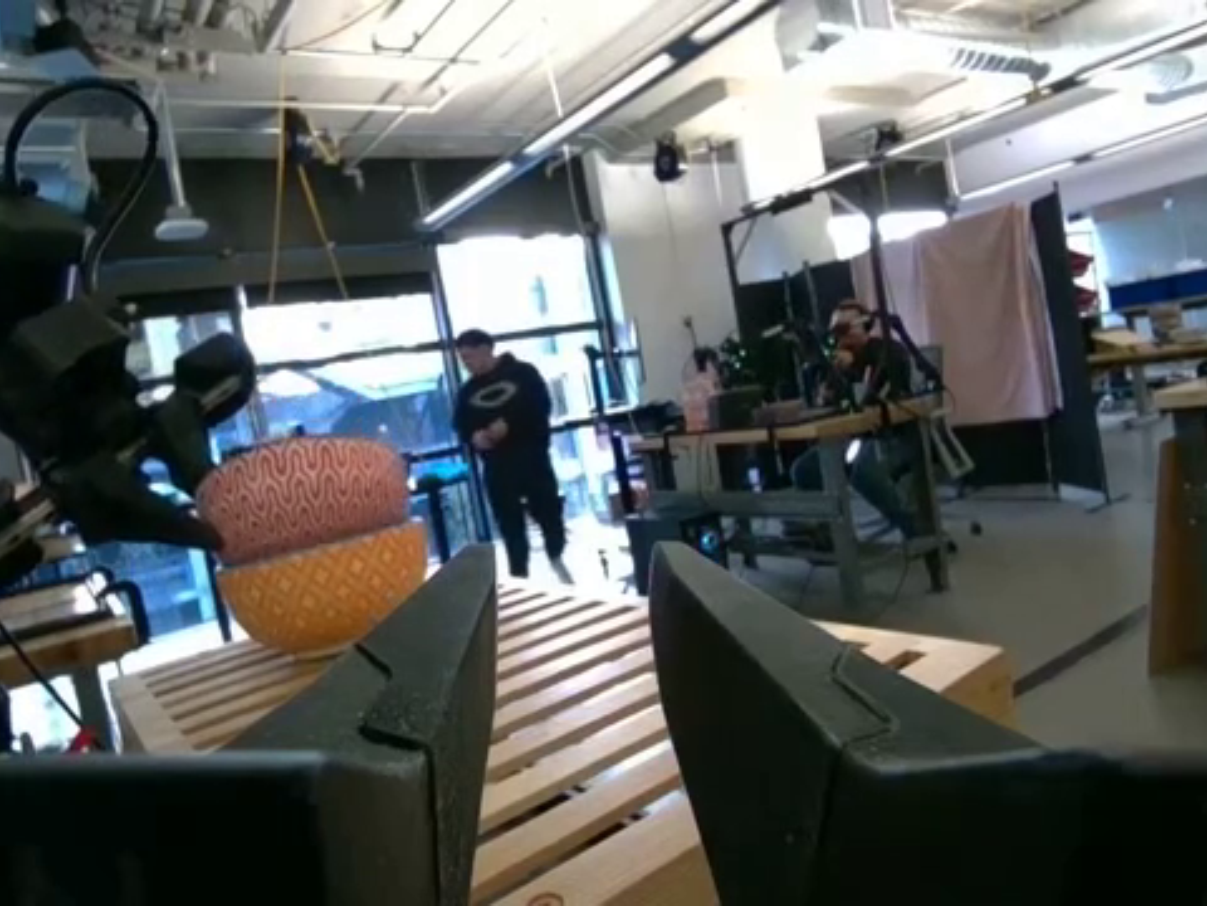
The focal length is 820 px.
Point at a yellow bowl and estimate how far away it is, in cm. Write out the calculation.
Pixel: (313, 595)
Edges: (238, 619), (423, 572)
Size in pixels = √((423 − 238)² + (619 − 572)²) = 191 px
Actual size ≈ 10.1 cm
Depth = focal length × actual size ÷ size in pixels = 820 × 10.1 ÷ 191 = 43.4 cm
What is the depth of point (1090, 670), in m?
2.321
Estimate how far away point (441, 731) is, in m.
0.062
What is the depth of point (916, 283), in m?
3.663
